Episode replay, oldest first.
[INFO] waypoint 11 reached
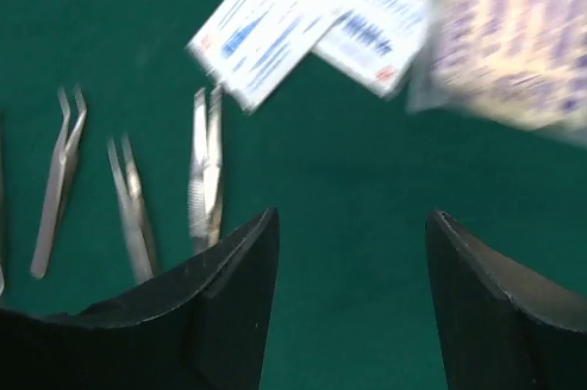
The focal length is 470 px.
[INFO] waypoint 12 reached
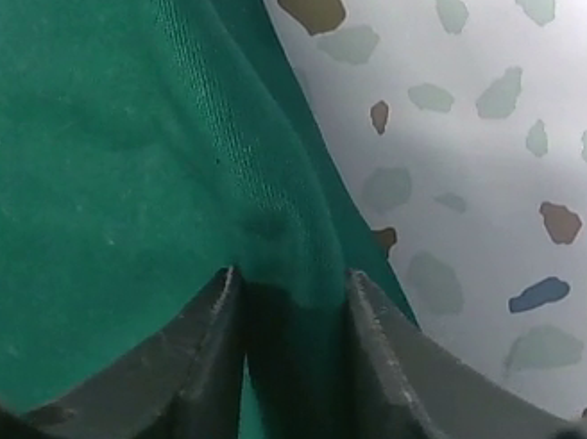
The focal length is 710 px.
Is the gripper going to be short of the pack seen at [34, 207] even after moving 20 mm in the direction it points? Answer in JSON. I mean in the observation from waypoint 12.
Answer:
{"result": true}
